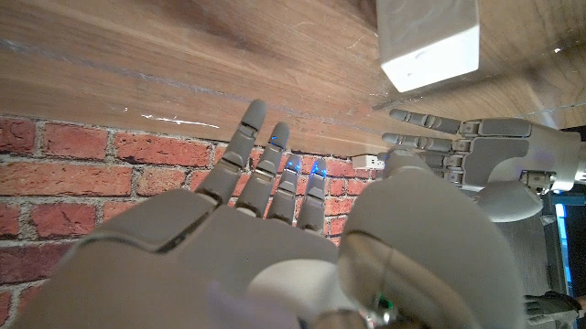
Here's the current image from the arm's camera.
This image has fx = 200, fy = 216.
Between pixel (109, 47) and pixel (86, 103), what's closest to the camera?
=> pixel (109, 47)
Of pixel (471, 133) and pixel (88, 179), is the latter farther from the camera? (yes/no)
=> yes
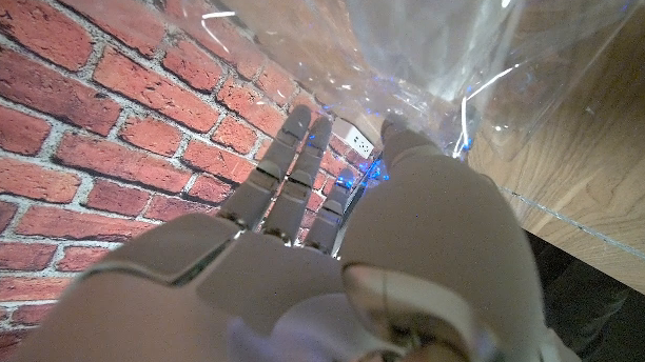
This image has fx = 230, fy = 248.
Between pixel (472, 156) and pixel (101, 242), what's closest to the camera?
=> pixel (472, 156)
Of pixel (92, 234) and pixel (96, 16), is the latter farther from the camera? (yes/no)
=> no
